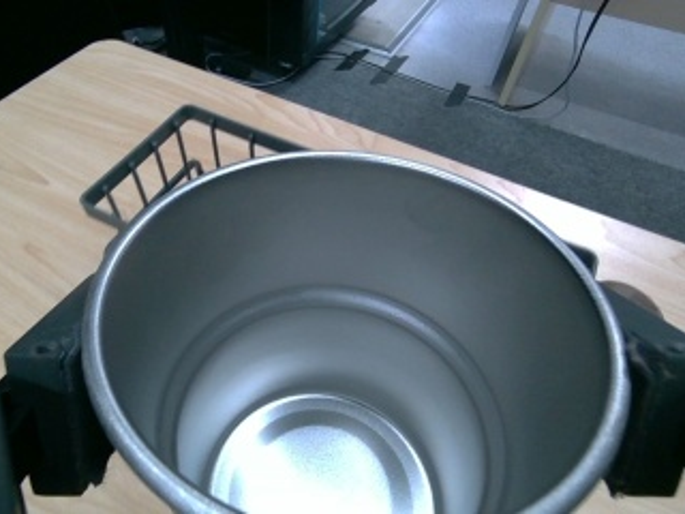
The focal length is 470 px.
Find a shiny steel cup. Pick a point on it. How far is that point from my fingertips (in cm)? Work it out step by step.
Where the fingertips would meet: pixel (329, 283), depth ≈ 11.2 cm
Shiny steel cup: pixel (354, 356), depth ≈ 11.5 cm
Forward = object depth − fingertip depth = 11.5 − 11.2 = 0.3 cm
Right of the fingertips ≈ 0.6 cm
Down from the fingertips ≈ 1.8 cm
Total distance = √(forward² + right² + down²) = √(0.3² + 0.6² + 1.8²) = 1.9 cm
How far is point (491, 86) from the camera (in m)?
1.559
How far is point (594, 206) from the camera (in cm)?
124.6
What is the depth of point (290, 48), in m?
1.532
